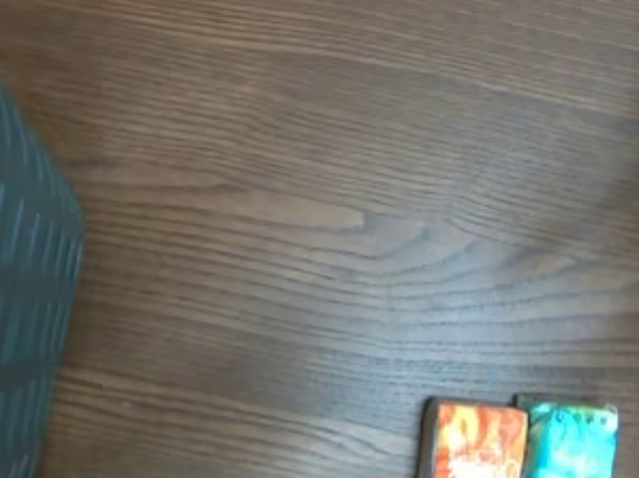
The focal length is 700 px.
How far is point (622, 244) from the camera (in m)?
0.414
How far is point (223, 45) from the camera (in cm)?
40.6
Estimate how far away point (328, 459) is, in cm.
40.4
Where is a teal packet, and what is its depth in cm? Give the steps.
Position in the image: (571, 432)
Edge pixels: (524, 465), (609, 473)
Size in pixels = √((609 − 524)² + (473 − 465)²) = 85 px
True size ≈ 4.7 cm
Distance from the camera = focal length × true size ÷ size in pixels = 700 × 4.7 ÷ 85 = 38.7 cm
